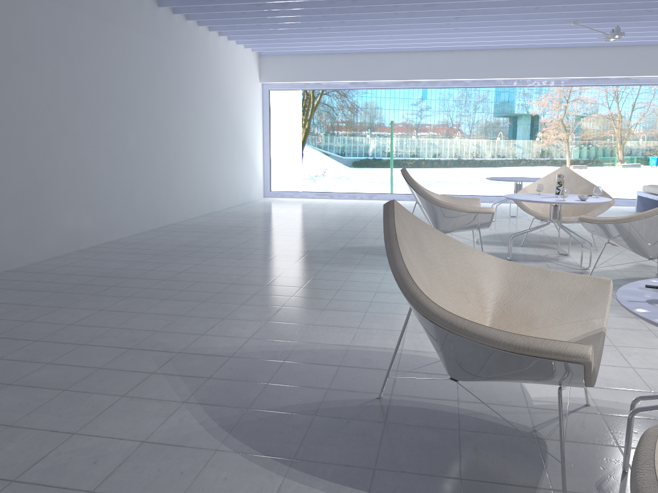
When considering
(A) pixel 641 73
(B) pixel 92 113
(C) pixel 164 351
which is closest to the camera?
(C) pixel 164 351

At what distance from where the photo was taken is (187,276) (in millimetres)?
4128

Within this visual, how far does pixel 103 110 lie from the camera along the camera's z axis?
543 cm

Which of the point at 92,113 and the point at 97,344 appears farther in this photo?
the point at 92,113

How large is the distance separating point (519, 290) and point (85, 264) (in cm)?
354

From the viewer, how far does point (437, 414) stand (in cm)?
204

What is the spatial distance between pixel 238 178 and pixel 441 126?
4351 millimetres

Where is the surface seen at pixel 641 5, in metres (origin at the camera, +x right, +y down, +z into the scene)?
(3.47, -2.68, 6.33)

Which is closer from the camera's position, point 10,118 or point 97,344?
point 97,344

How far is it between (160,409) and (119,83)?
4.49 m

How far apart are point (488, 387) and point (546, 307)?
1.35ft

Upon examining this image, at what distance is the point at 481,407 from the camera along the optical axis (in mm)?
2091

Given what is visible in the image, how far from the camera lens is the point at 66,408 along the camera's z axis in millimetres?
2068

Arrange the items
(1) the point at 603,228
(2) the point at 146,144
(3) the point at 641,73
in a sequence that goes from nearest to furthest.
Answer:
(1) the point at 603,228
(2) the point at 146,144
(3) the point at 641,73

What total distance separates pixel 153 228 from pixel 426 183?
250 inches

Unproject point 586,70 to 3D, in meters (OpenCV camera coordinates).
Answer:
(3.98, -2.72, 8.79)

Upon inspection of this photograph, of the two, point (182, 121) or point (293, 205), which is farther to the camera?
point (293, 205)

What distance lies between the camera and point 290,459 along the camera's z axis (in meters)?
1.74

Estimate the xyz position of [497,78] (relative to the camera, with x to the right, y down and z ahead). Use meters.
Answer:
(2.68, -2.67, 9.07)

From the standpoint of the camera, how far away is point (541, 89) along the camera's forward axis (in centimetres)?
1060

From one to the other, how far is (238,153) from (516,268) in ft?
23.8

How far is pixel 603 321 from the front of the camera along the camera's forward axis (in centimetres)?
197

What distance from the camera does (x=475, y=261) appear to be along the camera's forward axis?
2212 millimetres
